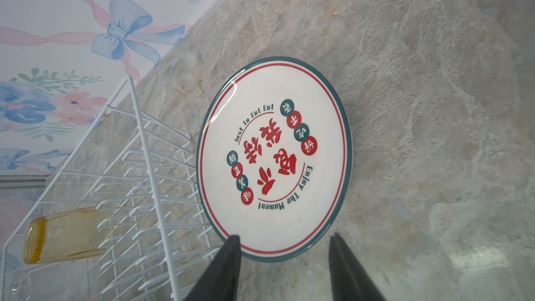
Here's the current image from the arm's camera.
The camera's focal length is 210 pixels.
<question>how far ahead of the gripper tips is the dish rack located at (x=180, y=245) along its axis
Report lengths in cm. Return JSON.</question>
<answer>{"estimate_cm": 15.3}</answer>
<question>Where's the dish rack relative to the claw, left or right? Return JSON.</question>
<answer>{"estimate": "left"}</answer>
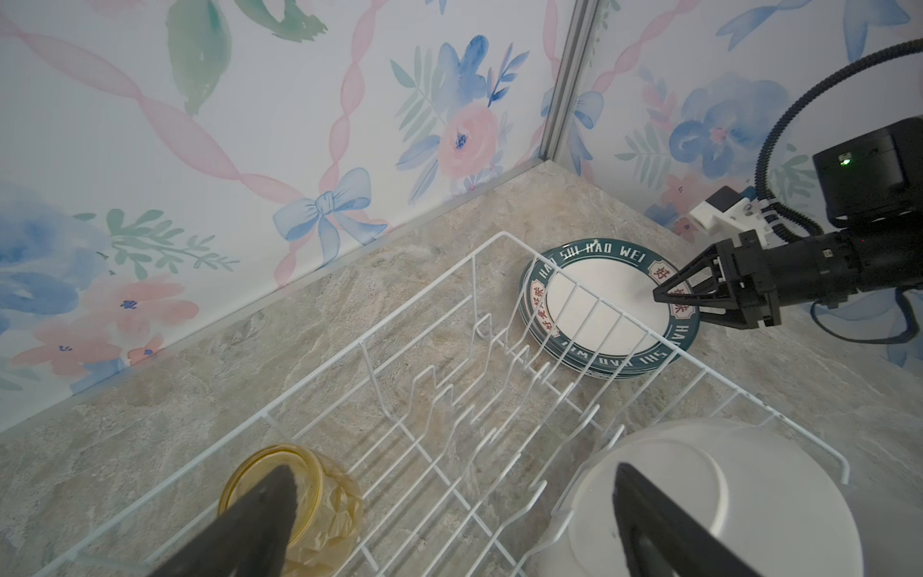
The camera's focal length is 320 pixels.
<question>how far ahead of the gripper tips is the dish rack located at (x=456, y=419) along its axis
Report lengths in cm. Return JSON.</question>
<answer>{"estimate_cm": 19.6}</answer>
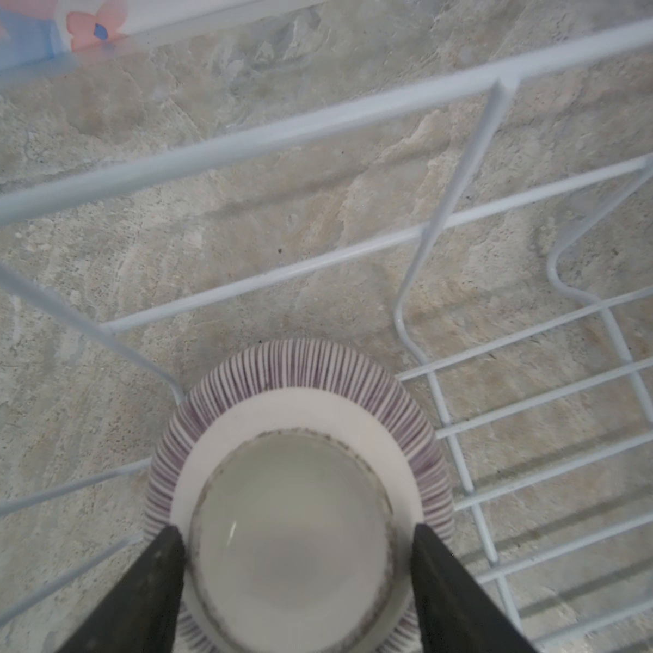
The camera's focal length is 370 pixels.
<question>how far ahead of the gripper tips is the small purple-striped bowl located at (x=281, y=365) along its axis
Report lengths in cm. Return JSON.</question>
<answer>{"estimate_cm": 3.0}</answer>
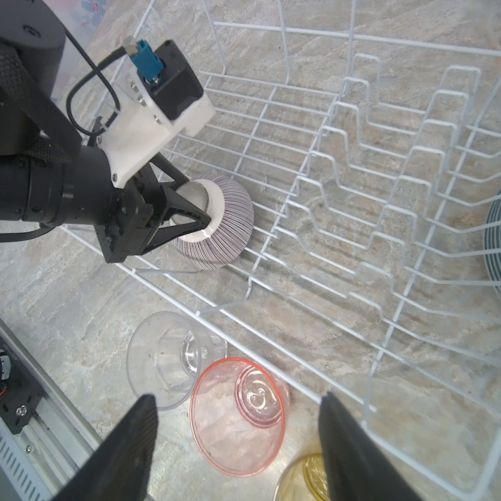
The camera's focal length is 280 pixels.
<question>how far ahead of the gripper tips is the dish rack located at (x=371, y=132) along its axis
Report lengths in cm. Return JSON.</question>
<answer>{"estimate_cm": 29.6}</answer>
